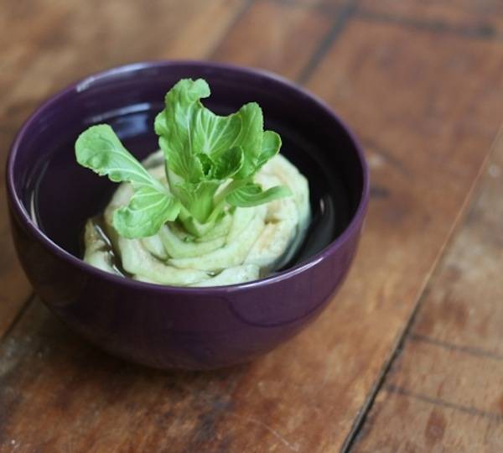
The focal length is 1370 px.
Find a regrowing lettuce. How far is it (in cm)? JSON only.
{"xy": [189, 164], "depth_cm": 54.1}
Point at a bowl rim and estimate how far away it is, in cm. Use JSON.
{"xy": [179, 288], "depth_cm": 50.8}
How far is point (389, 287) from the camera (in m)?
0.621
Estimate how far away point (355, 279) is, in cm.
62.3
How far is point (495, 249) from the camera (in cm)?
64.2
